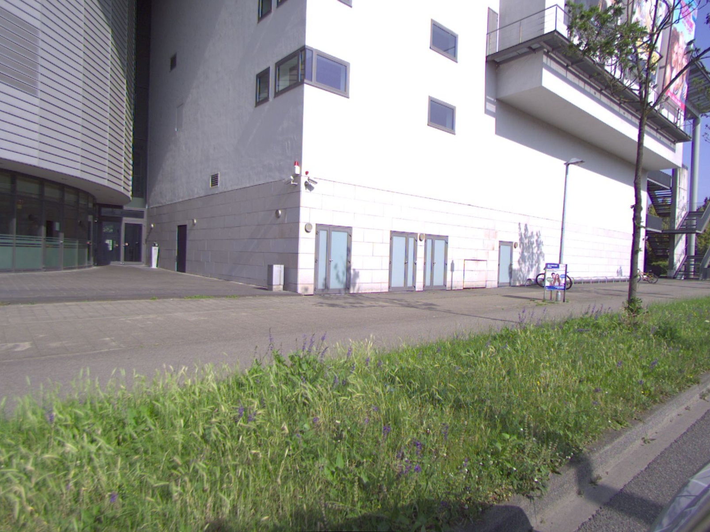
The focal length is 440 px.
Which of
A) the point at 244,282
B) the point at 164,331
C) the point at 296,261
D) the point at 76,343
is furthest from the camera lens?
the point at 244,282

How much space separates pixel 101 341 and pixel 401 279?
459 inches

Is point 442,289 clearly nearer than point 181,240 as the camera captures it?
Yes

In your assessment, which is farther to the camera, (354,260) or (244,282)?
(244,282)

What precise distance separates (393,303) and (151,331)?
22.2ft

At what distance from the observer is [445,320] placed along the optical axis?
939 centimetres

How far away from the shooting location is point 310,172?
13.6 m

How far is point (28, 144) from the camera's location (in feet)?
43.2

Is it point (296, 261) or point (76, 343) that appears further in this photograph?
point (296, 261)

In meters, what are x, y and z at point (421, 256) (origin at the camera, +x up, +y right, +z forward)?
(0.38, 2.60, 17.19)

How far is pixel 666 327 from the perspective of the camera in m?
7.46

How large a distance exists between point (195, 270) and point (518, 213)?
1562 cm

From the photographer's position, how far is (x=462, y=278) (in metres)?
19.0

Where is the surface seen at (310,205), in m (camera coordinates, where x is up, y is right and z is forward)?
(1.83, -1.39, 13.67)

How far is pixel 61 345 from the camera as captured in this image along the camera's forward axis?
230 inches

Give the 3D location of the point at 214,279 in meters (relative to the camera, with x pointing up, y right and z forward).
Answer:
(-0.52, -5.31, 16.65)

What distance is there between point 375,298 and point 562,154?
17415mm

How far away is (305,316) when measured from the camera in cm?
927

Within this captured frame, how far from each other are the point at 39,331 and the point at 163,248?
1750 centimetres

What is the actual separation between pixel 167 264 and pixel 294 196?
1206cm

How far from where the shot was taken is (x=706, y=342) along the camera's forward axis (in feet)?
22.6

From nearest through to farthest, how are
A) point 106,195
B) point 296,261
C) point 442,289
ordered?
point 296,261, point 442,289, point 106,195

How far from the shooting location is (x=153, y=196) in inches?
970
